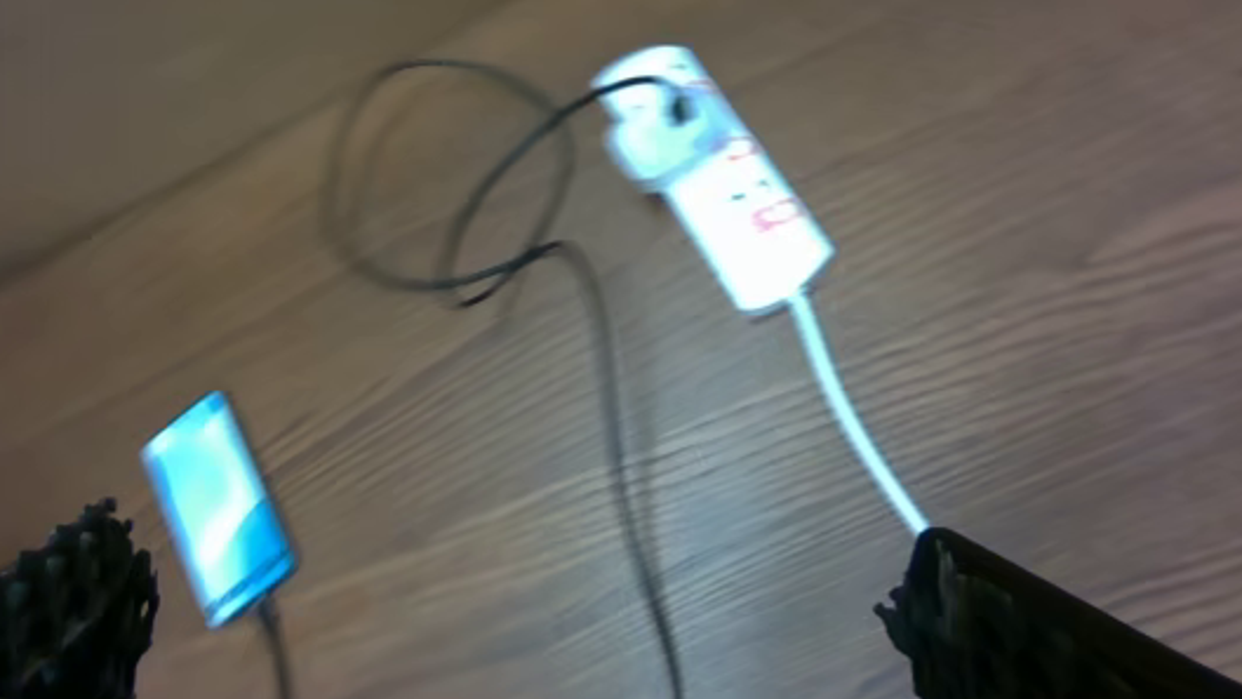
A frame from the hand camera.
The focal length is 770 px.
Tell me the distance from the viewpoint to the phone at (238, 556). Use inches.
21.7 inches
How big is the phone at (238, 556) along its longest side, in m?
0.157 metres
